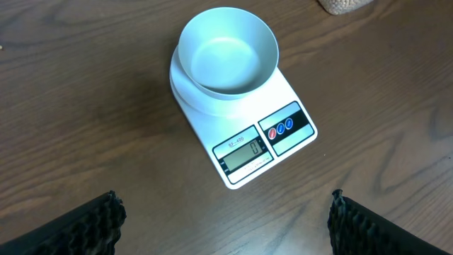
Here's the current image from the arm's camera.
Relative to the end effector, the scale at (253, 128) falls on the right.
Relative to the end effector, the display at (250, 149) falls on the right.
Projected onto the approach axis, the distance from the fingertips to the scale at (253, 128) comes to 21.2 centimetres.
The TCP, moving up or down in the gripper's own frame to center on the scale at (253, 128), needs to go 6.8 centimetres down.
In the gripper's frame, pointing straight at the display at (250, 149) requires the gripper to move down.
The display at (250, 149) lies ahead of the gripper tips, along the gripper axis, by 19.4 centimetres.
